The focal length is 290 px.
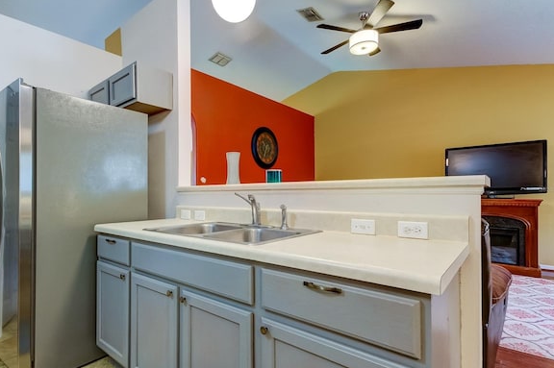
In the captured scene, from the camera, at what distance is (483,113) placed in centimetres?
466

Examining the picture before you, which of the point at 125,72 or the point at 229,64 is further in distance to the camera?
the point at 229,64

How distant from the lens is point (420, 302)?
0.77 m

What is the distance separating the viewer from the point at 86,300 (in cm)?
185

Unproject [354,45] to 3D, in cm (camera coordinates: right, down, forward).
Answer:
(90, -162, 350)

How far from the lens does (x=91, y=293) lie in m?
1.88

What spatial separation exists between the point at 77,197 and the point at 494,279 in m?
2.68

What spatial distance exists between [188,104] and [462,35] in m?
3.50

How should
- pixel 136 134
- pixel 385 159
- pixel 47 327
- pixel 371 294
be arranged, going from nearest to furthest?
pixel 371 294
pixel 47 327
pixel 136 134
pixel 385 159

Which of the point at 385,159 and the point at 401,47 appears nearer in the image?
the point at 401,47

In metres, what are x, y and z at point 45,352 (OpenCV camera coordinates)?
(-1.36, 0.99, 1.66)

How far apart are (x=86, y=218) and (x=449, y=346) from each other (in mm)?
2082

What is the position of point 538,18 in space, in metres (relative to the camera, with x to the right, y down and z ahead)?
(2.58, -1.64, 3.04)

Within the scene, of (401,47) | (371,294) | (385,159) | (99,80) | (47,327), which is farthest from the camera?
(385,159)

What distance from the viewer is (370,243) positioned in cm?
122

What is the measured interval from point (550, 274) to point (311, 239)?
4.49 metres

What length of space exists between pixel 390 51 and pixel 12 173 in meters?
4.96

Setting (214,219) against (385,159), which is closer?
(214,219)

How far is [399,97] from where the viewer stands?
553 cm

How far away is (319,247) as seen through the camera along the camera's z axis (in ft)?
3.70

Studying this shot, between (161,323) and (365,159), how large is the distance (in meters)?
5.15

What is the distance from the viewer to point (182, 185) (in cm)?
238

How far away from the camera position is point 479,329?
1.22 meters
